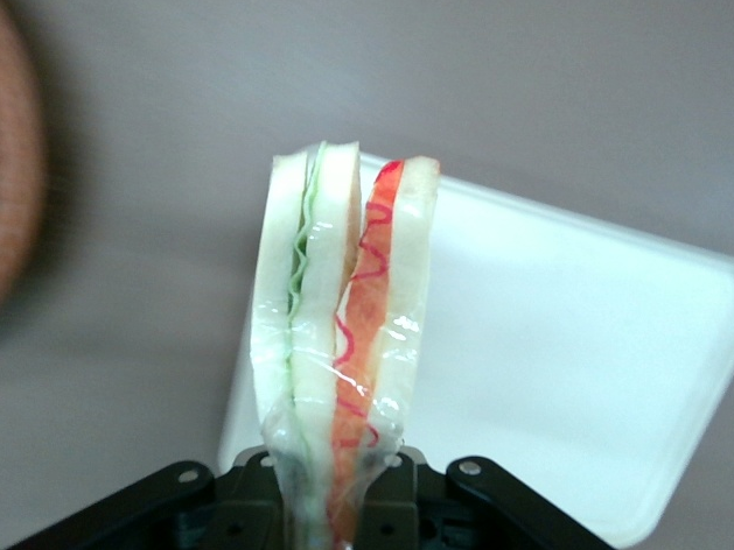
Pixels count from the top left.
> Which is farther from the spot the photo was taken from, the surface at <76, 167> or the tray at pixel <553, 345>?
tray at pixel <553, 345>
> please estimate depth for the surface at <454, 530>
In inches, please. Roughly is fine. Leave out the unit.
4
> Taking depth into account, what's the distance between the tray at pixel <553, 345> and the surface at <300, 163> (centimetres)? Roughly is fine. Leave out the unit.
29
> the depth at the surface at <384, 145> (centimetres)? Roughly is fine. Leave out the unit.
30
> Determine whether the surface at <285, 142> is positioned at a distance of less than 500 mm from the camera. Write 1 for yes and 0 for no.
1
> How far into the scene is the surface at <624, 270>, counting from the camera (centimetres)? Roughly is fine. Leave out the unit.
34
